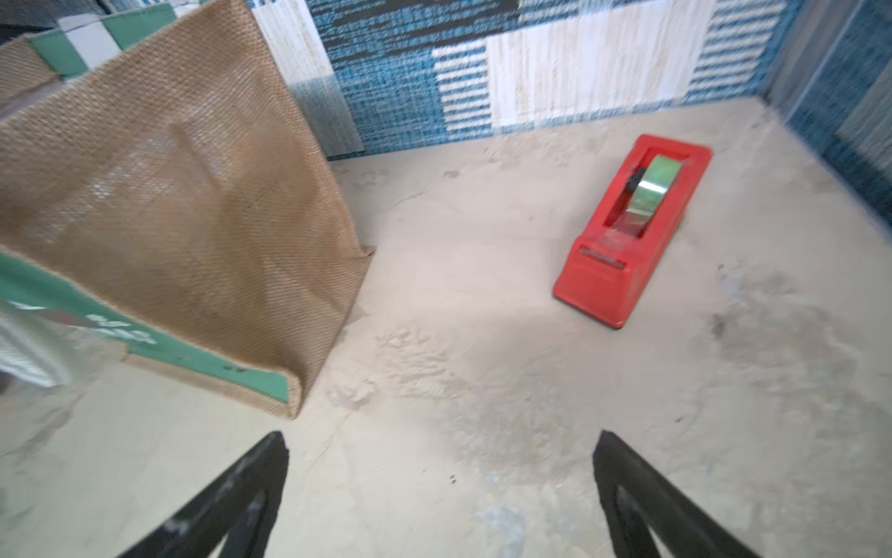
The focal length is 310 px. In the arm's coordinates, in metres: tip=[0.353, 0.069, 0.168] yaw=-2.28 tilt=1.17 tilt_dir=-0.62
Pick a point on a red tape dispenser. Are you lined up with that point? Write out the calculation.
Red tape dispenser: at (632, 231)
Going straight down, the gripper lands at: (491, 511)
Offset right in the picture: about 0.132 m
Offset up in the picture: about 0.162 m
Picture right, in the arm's axes = (cos(yaw), sin(yaw)) = (cos(-2.28), sin(-2.28)) = (-0.651, -0.759)
Picture up, in the arm's axes = (-sin(yaw), cos(yaw)) = (0.759, -0.651)
Move = offset right * picture right + offset up * picture up = 0.132 * (-0.651, -0.759) + 0.162 * (0.759, -0.651) = (0.037, -0.206) m
Target = tip + move = (0.353, 0.069) + (0.037, -0.206) = (0.390, -0.137) m
Distance to move = sqrt(0.037^2 + (-0.206)^2) = 0.209 m
Lined up (within 0.02 m)? 0.209 >= 0.02, so no
